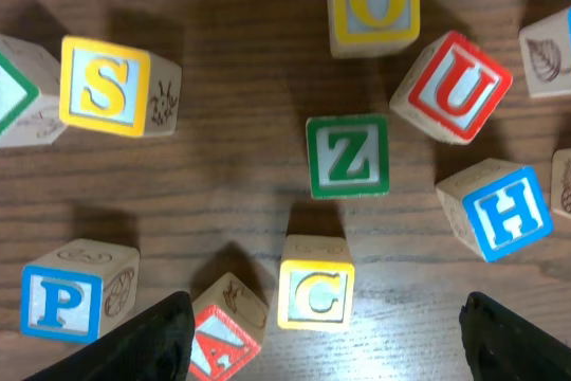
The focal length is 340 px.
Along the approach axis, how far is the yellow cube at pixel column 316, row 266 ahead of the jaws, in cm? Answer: 3.7
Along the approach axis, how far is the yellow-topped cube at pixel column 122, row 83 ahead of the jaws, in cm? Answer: 5.3
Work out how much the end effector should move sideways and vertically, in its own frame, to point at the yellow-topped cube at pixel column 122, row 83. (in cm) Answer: 7.0 to the left, 5.4 up
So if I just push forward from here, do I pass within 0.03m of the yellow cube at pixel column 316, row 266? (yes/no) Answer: Yes
